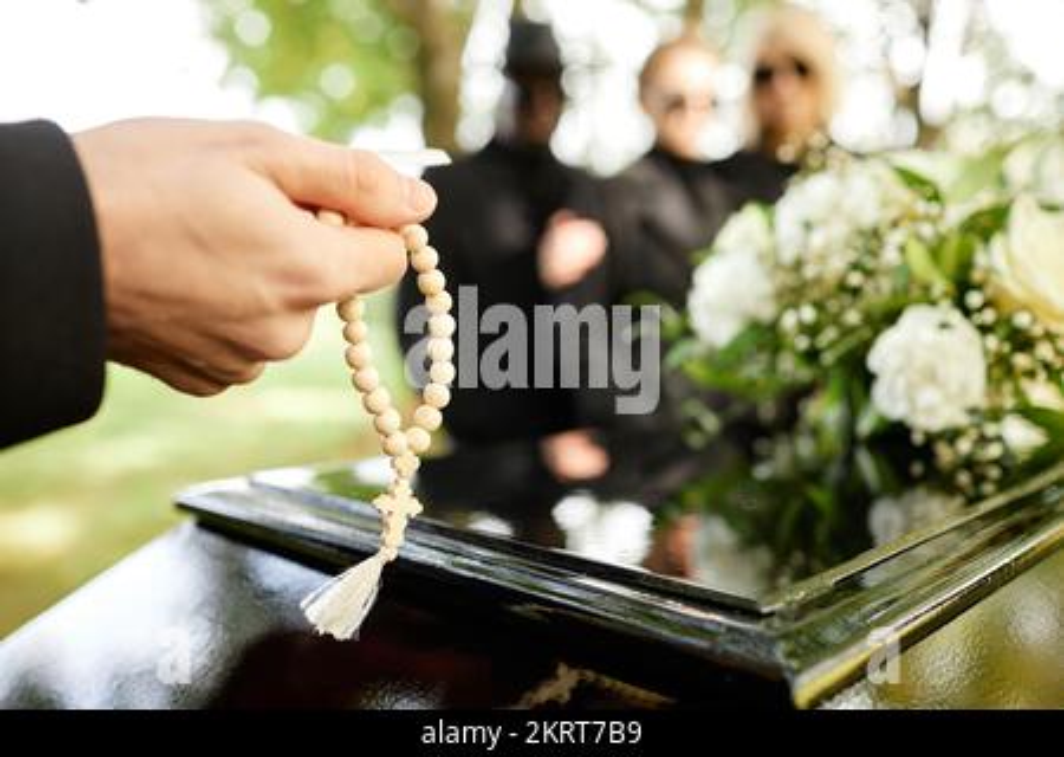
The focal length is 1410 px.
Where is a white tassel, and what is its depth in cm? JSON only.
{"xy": [346, 599], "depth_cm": 49.2}
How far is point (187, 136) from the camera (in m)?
0.434
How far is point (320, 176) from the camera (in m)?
0.450
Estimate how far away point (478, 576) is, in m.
0.524
